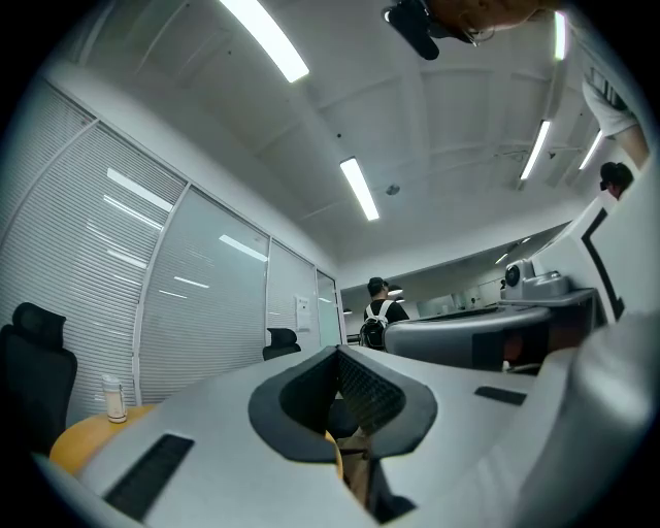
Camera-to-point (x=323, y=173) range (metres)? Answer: The camera is 2.47 m from point (x=323, y=173).
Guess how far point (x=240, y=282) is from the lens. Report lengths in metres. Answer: It's about 1.35 m away.
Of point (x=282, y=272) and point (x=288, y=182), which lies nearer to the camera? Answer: Point (x=282, y=272), I think.
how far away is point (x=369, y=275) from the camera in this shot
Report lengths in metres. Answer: About 3.41 m.
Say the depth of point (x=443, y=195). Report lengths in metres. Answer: The camera is 3.04 m from point (x=443, y=195).
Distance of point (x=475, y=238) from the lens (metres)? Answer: The depth is 2.62 m.
